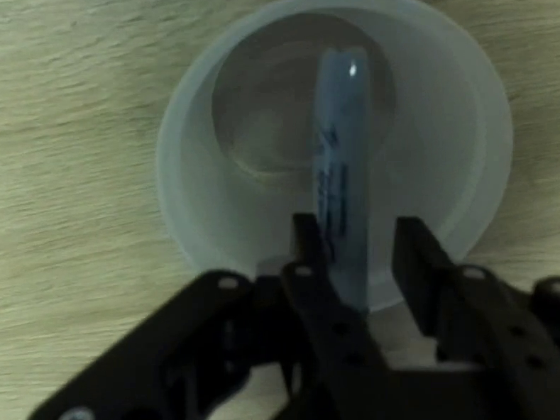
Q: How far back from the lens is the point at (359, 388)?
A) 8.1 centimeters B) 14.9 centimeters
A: A) 8.1 centimeters
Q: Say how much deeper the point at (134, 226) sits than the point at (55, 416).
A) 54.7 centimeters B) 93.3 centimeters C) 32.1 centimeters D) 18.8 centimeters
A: D) 18.8 centimeters
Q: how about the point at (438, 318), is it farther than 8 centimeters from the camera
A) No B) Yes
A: B) Yes
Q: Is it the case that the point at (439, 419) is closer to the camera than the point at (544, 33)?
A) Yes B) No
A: A) Yes
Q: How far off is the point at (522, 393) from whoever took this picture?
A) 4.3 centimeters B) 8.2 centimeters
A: B) 8.2 centimeters
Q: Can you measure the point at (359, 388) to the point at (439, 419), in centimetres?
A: 1.5 centimeters
